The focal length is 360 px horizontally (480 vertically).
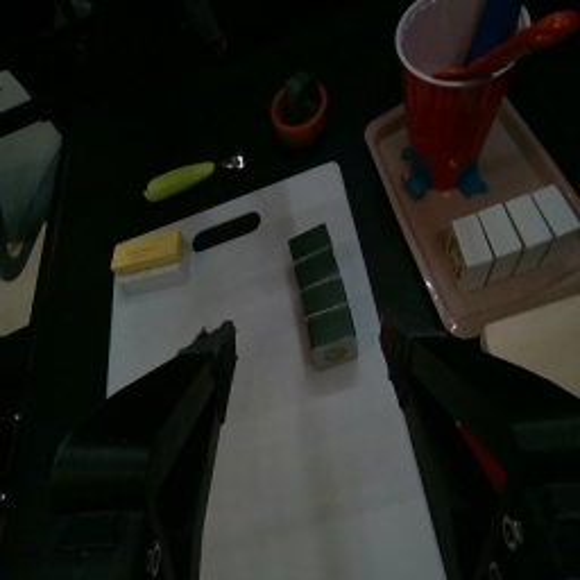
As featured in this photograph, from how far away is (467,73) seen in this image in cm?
25.4

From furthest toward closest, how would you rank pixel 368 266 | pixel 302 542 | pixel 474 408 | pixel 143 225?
pixel 143 225 → pixel 368 266 → pixel 302 542 → pixel 474 408

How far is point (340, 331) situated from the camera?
0.929 feet

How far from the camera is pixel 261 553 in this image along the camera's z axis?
270mm

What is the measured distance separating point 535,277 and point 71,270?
49.6 cm

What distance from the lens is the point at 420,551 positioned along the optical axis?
0.249 m

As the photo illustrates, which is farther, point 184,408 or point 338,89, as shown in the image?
point 338,89

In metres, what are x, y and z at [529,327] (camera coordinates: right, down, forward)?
(0.131, 0.016, 0.194)

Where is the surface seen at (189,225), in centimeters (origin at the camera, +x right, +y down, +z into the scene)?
(-12.0, -5.5, 41.6)

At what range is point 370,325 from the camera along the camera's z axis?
1.048 feet

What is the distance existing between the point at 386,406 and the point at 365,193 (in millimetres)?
171

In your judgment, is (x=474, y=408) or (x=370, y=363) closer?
(x=474, y=408)

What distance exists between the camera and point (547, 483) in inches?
2.79

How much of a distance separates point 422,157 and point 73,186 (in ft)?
1.510

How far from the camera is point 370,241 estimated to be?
13.89 inches

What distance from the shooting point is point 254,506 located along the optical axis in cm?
28.4

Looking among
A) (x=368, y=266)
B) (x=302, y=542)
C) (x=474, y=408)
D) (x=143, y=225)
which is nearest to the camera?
(x=474, y=408)

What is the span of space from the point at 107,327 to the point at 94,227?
0.124m

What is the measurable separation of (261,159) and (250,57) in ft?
0.530

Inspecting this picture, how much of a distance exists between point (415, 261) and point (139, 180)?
35.7 centimetres

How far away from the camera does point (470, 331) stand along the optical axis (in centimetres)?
28.8

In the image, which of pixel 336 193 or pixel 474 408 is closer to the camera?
pixel 474 408

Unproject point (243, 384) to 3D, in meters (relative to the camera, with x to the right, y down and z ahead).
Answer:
(-0.044, 0.065, 0.325)
